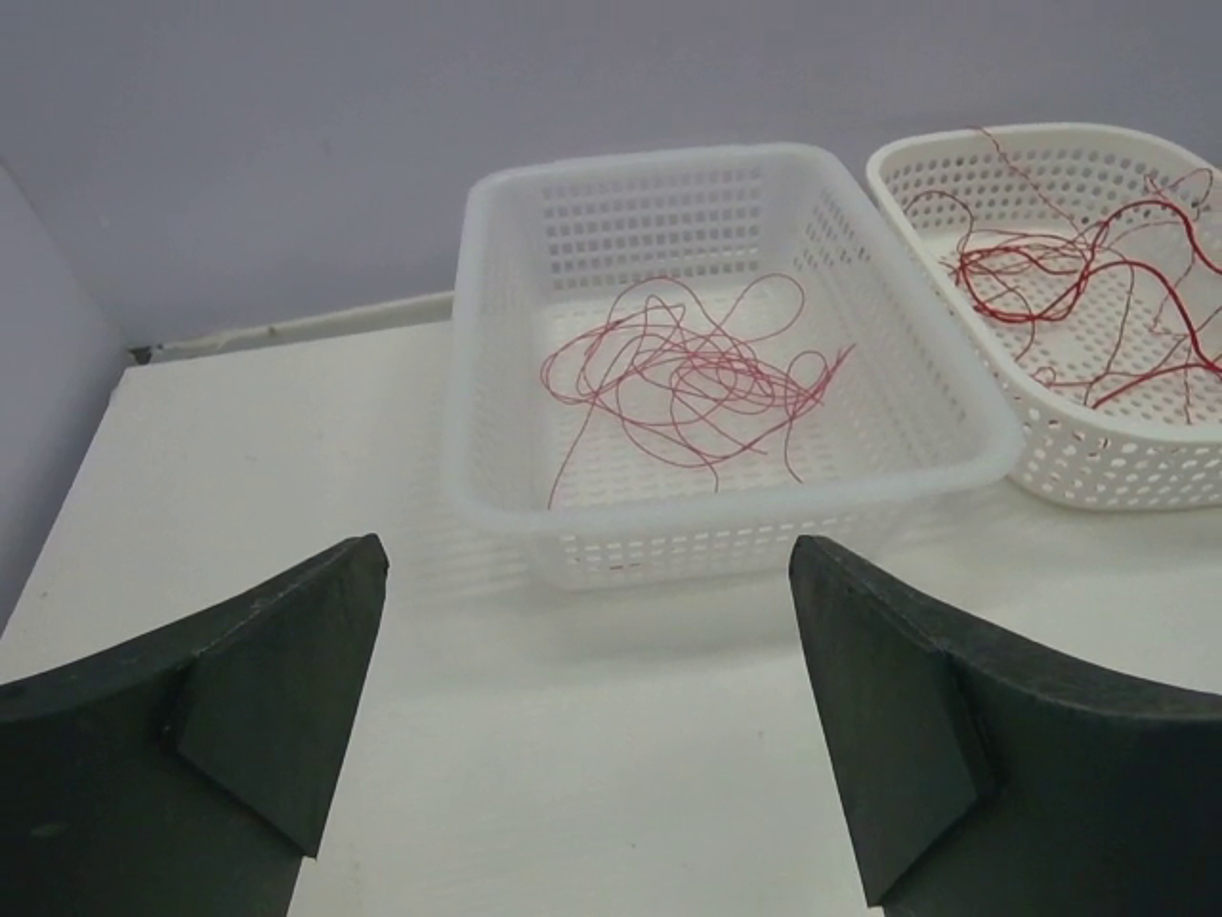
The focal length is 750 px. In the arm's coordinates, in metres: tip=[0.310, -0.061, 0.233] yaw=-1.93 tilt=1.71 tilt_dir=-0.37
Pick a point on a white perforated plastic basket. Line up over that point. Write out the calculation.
White perforated plastic basket: pixel (913, 425)
Where the gripper would land: (637, 909)
Offset right in the image ≈ 0.156 m
Offset up in the image ≈ 0.209 m
Image right, in the arm's axes = (cos(yaw), sin(yaw)) = (cos(-1.93), sin(-1.93)) = (-0.352, -0.936)
Image up, in the arm's axes = (-sin(yaw), cos(yaw)) = (0.936, -0.352)
Move = offset right * image right + offset up * image up = 0.156 * (-0.352, -0.936) + 0.209 * (0.936, -0.352) = (0.141, -0.220) m
Goal = tip + move = (0.310, -0.061) + (0.141, -0.220) = (0.451, -0.281) m
Length of the move = sqrt(0.141^2 + (-0.220)^2) = 0.261 m
Already lined up (within 0.02 m)? 0.261 >= 0.02, so no
